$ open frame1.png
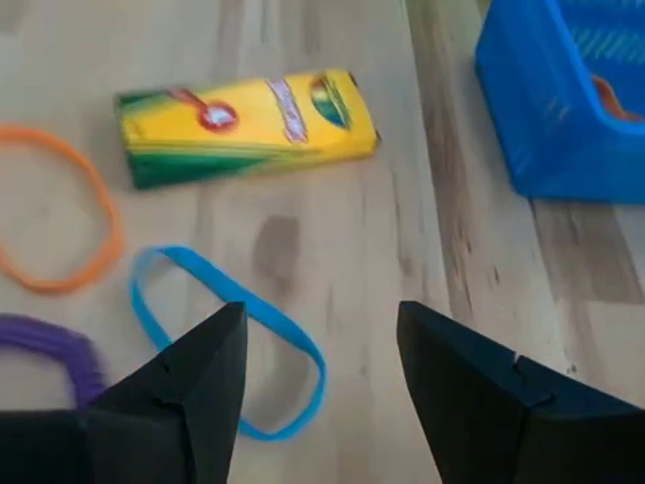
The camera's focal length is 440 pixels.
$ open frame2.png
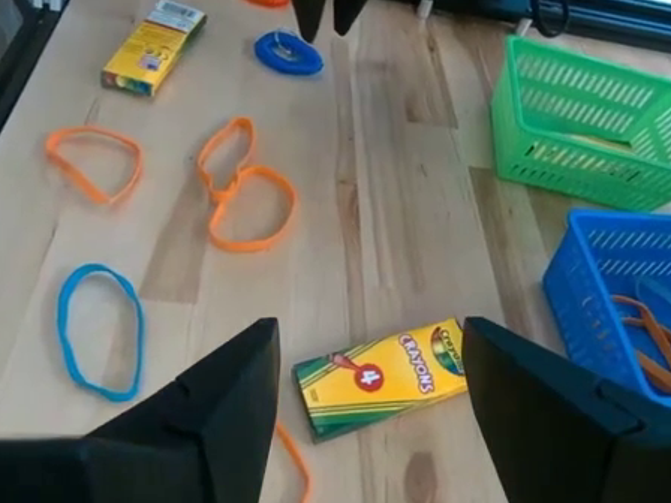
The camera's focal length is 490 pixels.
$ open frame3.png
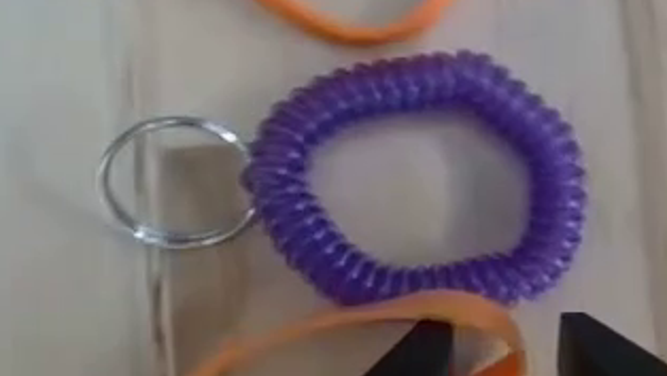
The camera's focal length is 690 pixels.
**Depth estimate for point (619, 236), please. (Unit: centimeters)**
approximately 11 cm

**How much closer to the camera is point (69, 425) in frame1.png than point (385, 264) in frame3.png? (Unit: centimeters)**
8 cm

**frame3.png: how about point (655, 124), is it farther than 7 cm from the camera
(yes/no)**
yes

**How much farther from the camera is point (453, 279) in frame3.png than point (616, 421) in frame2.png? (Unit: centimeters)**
5 cm

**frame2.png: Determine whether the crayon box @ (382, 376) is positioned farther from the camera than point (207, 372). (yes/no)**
yes

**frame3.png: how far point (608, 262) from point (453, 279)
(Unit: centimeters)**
approximately 3 cm

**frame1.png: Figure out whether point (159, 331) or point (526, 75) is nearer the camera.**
point (159, 331)

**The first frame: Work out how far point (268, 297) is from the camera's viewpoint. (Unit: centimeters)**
approximately 15 cm

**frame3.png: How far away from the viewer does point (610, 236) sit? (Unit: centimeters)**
approximately 11 cm

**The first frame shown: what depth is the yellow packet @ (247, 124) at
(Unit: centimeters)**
approximately 16 cm

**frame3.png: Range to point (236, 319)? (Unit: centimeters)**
approximately 12 cm

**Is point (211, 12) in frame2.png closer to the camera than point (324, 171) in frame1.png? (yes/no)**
no

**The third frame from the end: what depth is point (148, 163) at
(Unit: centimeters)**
approximately 15 cm

